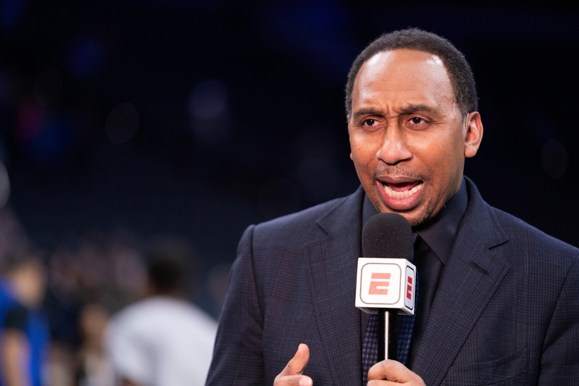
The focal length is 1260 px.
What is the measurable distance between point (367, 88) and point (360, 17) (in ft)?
39.2

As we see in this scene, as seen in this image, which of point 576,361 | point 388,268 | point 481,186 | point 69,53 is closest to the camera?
point 388,268

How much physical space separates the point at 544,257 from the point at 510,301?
21 cm

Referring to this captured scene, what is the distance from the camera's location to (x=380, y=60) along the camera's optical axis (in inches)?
146

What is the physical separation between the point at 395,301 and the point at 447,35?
10.3m

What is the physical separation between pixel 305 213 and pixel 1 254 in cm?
921

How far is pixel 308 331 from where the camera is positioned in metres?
3.63

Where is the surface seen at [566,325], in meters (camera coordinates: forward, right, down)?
(3.45, 0.76, 0.36)

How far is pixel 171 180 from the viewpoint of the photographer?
25.3 meters

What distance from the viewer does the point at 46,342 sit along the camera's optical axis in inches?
452

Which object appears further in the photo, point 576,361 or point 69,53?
point 69,53

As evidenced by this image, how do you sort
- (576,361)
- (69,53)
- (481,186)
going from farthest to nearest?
(69,53) → (481,186) → (576,361)

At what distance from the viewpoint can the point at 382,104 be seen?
3562 mm

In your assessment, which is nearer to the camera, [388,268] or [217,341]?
[388,268]

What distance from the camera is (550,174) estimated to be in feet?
43.7

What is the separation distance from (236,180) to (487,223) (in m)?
21.8

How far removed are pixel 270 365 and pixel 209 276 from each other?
21103 mm

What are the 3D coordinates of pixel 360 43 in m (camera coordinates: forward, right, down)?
(16.25, 0.91, -1.92)

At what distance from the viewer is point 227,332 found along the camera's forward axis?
3.88 m

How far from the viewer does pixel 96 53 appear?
70.6 ft

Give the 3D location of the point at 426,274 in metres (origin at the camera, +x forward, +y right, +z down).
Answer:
(3.70, 0.40, 0.24)

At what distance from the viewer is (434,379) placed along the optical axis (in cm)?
325

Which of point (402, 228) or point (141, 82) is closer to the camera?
point (402, 228)
